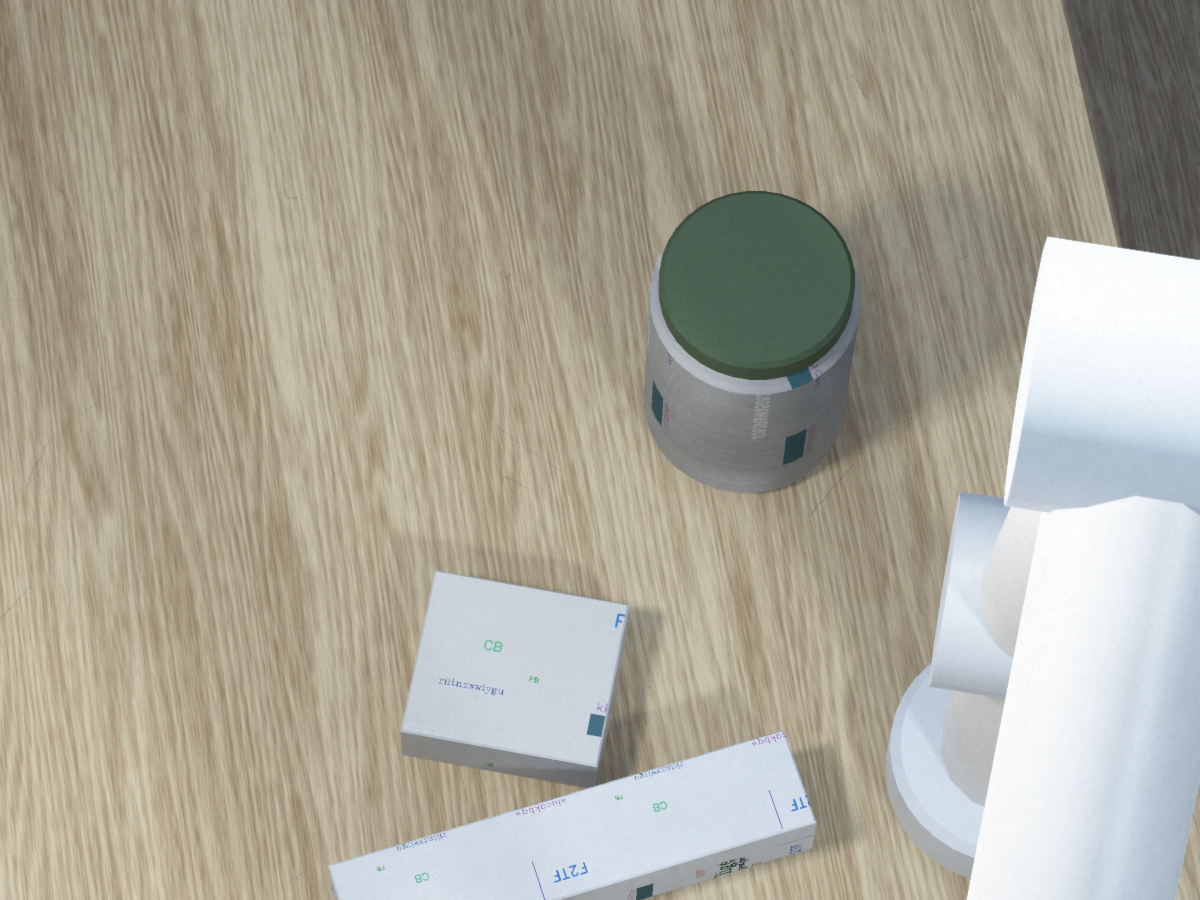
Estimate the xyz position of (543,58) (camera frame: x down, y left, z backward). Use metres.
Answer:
(-0.172, 0.025, -2.058)

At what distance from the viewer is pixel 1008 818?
50.73 inches

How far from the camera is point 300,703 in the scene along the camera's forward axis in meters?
1.940

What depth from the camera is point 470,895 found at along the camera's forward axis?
187.2 centimetres

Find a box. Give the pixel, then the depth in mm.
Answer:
[514,679], 1913 mm

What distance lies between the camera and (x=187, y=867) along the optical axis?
1.911 meters

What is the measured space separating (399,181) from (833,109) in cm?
19.2

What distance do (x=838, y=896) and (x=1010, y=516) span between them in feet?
1.330

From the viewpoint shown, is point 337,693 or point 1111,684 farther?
point 337,693

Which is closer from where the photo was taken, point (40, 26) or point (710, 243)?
point (710, 243)

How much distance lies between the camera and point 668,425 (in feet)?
6.387

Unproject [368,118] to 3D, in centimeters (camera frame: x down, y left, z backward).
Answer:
(-14.5, 10.1, -204.5)

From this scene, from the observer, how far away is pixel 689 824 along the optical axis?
188.5cm

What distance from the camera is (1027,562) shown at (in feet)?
4.967

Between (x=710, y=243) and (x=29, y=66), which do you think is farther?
(x=29, y=66)

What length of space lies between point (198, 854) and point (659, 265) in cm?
30.5

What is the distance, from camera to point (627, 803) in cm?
188.8

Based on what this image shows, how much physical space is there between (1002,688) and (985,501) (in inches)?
2.75
